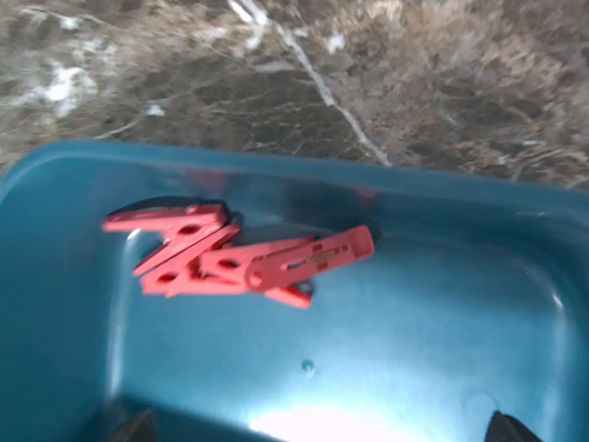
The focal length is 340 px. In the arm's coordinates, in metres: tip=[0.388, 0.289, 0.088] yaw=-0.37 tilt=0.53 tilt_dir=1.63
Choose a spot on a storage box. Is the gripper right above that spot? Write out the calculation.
Storage box: pixel (363, 369)
Where the gripper would land: (354, 352)
Offset right in the picture ≈ 0.004 m
Offset up in the picture ≈ -0.008 m
Picture right, in the arm's axes = (cos(yaw), sin(yaw)) = (cos(-0.37), sin(-0.37)) = (0.932, -0.362)
Picture up, in the arm's axes = (-sin(yaw), cos(yaw)) = (0.362, 0.932)
Move = offset right · picture right + offset up · picture up = 0.004 · (0.932, -0.362) + (-0.008) · (0.362, 0.932) = (0.001, -0.009) m
New position = tip + move = (0.388, 0.289) + (0.001, -0.009) = (0.389, 0.280) m
Distance to move = √(0.001² + (-0.009)²) = 0.009 m
Lined up (within 0.02 m)? 0.009 < 0.02, so yes
